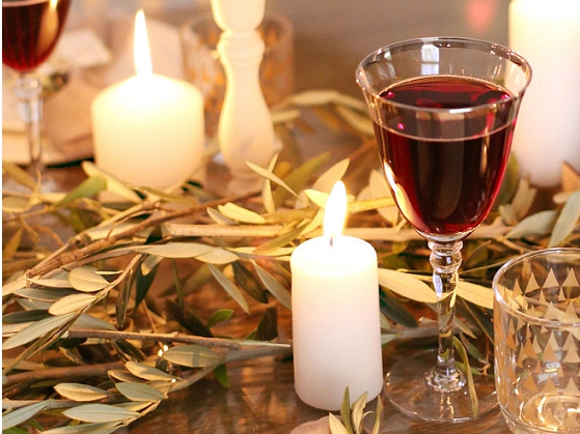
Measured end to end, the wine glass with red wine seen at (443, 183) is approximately twenty centimetres.
